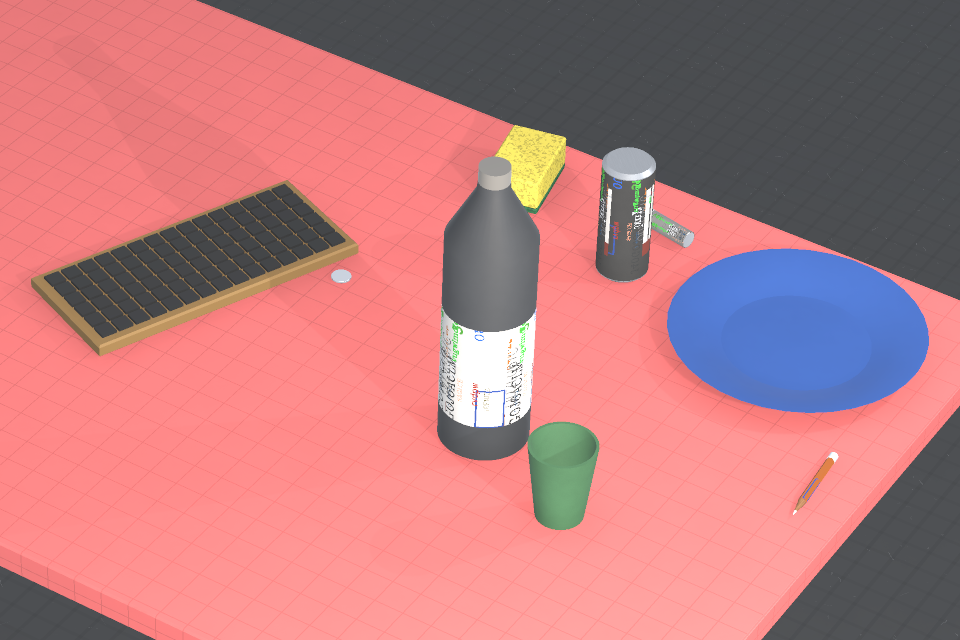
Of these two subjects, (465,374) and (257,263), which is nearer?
(465,374)

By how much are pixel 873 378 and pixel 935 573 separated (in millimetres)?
1019

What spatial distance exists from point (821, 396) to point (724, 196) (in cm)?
159.7

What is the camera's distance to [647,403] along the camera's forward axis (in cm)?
377.3

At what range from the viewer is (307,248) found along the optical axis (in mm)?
3918

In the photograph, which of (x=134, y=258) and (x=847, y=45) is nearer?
(x=134, y=258)

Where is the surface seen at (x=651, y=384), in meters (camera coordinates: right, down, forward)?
(0.165, 0.062, 3.796)

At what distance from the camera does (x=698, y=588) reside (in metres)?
3.571

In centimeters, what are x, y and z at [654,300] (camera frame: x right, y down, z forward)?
(17.3, -1.9, 389.8)

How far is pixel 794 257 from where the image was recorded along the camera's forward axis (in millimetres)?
3930

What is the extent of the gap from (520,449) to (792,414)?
268 mm

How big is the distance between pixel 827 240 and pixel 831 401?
60.59 inches

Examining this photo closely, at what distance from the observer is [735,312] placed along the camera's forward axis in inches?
152.81

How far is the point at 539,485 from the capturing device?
3.596m

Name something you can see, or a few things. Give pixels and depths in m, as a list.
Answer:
- can (625,214): 3.861 m
- sponge (533,164): 4.004 m

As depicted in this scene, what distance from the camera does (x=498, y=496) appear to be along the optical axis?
3660 millimetres

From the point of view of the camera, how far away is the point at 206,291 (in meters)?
3.858

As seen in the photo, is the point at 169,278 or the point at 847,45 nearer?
the point at 169,278
